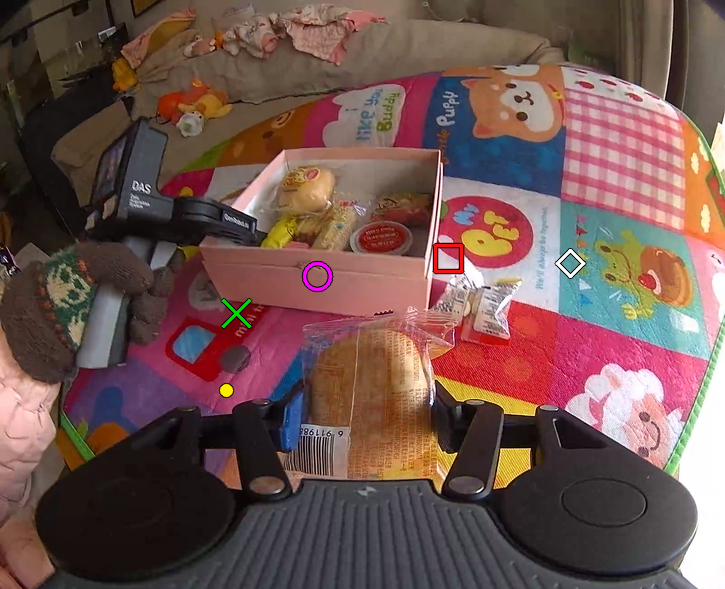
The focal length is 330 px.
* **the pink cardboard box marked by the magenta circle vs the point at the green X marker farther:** The point at the green X marker
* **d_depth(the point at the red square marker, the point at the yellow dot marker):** 8 cm
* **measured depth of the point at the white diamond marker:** 31 cm
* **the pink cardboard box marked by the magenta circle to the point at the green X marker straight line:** 10 cm
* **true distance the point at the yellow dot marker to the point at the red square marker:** 24 cm
